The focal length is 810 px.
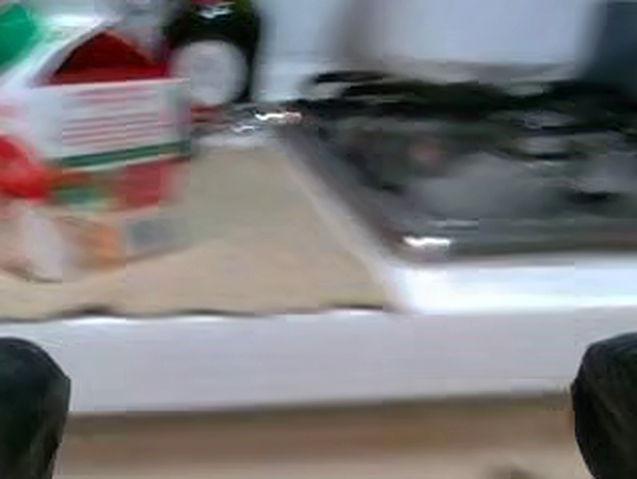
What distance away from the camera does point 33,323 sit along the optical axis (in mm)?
270

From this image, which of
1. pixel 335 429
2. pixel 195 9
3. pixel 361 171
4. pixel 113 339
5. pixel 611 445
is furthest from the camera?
pixel 195 9

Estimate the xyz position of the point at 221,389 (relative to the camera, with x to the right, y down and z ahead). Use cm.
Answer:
(-3.7, 5.6, 29.1)

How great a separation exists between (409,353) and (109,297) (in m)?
0.113

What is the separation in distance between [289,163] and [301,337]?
0.271m

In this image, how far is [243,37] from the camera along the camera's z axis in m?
0.710

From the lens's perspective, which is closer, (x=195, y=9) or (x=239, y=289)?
(x=239, y=289)

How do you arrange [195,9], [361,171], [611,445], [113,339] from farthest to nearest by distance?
[195,9] > [361,171] > [113,339] > [611,445]

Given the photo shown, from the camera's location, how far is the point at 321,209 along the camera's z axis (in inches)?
16.84

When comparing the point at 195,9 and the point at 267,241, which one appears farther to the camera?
the point at 195,9

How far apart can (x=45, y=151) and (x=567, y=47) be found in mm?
497

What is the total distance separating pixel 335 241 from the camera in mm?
369

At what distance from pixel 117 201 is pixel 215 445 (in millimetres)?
106

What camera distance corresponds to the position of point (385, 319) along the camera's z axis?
295mm

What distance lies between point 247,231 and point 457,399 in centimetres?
12.5

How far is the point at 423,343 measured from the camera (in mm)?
301

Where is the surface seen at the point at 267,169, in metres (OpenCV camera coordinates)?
(-0.035, -0.045, 0.521)

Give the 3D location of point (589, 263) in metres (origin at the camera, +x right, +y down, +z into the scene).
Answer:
(0.117, 0.011, 0.360)

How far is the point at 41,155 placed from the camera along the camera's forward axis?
0.948 feet

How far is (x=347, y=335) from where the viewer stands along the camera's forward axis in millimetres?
294

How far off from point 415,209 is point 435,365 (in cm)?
9.5

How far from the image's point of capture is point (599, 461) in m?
0.099

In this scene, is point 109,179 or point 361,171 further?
point 361,171
